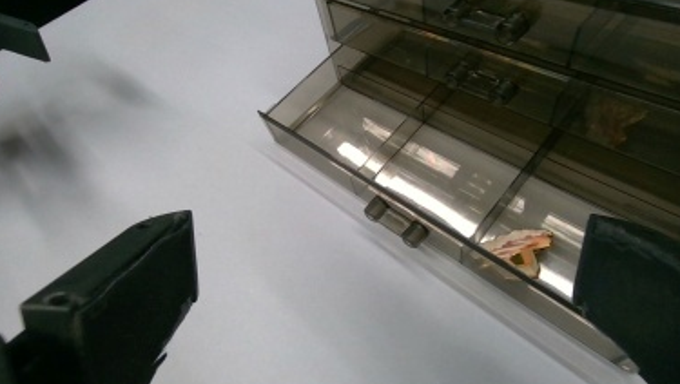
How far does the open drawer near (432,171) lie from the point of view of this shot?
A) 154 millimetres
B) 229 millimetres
B) 229 millimetres
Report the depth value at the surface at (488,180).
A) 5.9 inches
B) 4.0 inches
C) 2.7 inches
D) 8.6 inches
D) 8.6 inches
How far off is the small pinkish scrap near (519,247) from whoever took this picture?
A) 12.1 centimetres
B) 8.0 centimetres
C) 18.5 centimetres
C) 18.5 centimetres
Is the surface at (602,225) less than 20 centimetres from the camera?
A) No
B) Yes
B) Yes
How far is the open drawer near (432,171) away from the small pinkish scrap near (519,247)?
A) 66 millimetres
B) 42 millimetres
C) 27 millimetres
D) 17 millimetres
A) 66 millimetres
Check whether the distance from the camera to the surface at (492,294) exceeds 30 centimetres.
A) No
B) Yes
A) No
